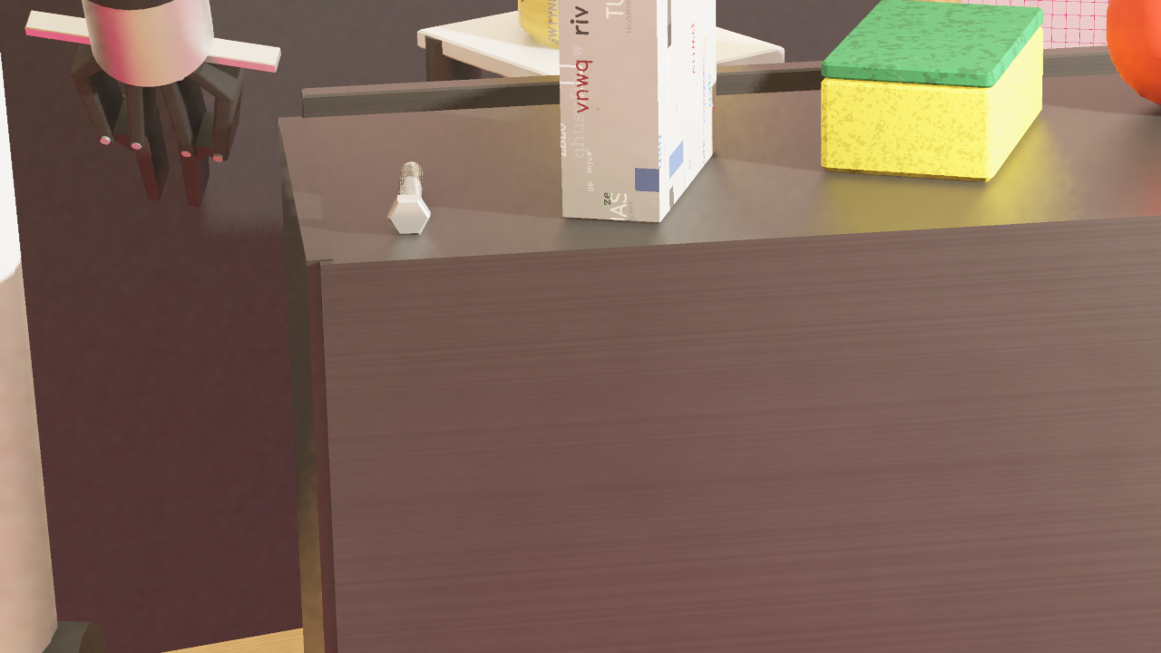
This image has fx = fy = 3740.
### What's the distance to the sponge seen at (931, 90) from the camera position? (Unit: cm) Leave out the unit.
130

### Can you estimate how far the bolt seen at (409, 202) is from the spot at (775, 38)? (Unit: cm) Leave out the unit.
85

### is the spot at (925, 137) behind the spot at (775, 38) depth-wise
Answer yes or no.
no

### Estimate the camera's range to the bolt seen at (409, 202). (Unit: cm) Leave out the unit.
126

